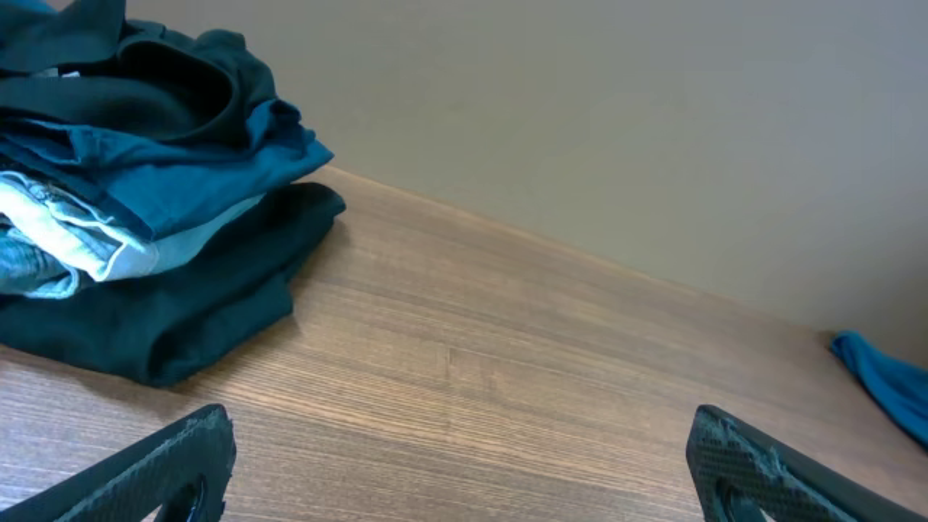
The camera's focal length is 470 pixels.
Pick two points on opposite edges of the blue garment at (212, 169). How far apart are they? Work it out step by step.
Physical size ≈ 18.9 cm
Edges: (58, 182), (327, 161)
Size in pixels = √((327 − 58)² + (182 − 161)²) = 270 px
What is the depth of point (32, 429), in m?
0.22
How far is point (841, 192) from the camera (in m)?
0.63
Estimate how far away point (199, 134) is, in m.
0.29
